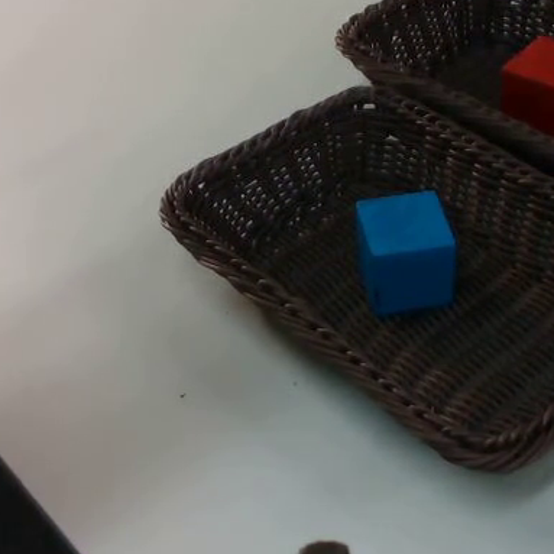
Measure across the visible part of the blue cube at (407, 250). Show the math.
True size ≈ 7.0 cm
Edge pixels: (399, 195), (416, 311)
Apparent size = √((416 - 399)² + (311 - 195)²) = 117 px
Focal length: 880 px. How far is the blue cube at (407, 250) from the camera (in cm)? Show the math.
Distance from the camera = focal length · true size / apparent size = 880 · 7.0 / 117 = 52.6 cm
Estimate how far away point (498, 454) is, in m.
0.404
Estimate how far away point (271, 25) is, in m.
0.795
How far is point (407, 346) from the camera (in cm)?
51.7
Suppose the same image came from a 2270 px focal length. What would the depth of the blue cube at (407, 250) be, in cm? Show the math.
Distance from the camera = focal length · true size / apparent size = 2270 · 7.0 / 117 = 135.8 cm
